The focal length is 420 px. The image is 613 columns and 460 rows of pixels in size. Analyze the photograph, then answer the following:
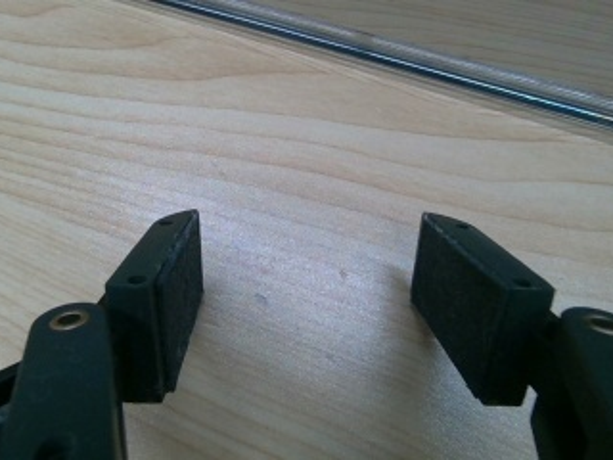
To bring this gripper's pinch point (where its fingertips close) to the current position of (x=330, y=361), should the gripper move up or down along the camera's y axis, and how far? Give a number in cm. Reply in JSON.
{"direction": "down", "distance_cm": 2.5}

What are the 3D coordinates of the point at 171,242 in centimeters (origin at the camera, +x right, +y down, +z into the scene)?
(-2.5, 0.2, 7.6)

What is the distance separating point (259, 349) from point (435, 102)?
0.10 meters

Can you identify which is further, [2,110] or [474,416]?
[2,110]

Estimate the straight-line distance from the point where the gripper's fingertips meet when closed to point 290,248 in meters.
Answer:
0.005

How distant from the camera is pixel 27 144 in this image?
124mm

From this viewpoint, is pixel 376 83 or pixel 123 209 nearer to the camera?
pixel 123 209

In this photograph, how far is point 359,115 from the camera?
0.456 ft

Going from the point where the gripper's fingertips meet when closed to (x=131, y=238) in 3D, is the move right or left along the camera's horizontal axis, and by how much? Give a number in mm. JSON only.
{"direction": "left", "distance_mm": 48}

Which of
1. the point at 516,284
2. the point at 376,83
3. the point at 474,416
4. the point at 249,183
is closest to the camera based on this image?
the point at 516,284

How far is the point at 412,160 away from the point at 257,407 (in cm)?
8.4

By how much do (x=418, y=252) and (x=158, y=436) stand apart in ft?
0.23

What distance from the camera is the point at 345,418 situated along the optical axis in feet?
0.31

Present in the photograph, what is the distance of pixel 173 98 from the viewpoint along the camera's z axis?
0.452ft

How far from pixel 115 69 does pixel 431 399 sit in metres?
0.14

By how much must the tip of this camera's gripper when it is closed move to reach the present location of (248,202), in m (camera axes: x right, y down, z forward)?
(-0.017, -0.014, 0.007)

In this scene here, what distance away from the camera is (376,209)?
121mm

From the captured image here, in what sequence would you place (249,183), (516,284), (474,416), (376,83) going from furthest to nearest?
(376,83) > (249,183) > (474,416) > (516,284)

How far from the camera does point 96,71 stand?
0.466 feet

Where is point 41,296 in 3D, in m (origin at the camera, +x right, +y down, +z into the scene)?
(-0.068, 0.017, 0.101)

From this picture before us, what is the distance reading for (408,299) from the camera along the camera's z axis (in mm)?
109

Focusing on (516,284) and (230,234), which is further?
(230,234)

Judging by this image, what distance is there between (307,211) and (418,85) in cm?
6.6

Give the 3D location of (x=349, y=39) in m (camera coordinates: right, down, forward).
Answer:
(0.016, -0.072, 0.158)

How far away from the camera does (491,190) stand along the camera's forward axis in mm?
127

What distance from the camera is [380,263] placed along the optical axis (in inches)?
4.45
